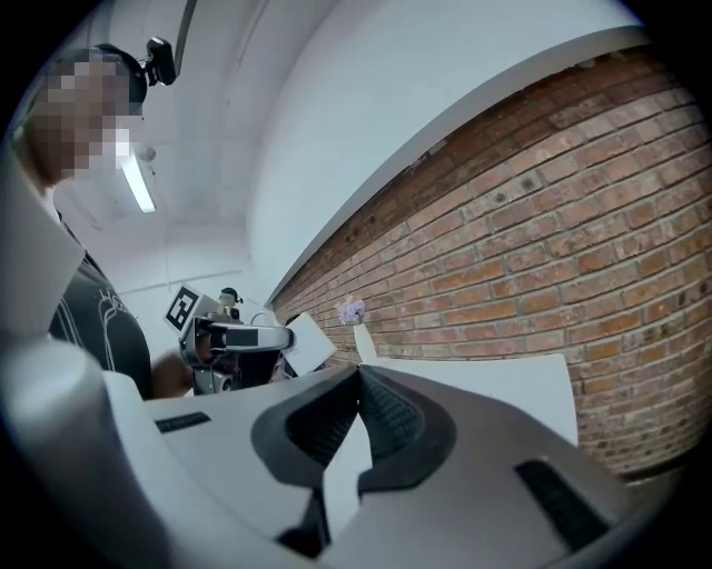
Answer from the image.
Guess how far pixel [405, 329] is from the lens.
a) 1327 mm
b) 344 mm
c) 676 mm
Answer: c
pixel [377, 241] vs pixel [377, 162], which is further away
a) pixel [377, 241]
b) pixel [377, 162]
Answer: a
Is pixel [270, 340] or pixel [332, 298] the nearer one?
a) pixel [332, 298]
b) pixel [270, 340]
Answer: b
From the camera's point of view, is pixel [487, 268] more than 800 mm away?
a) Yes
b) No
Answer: b
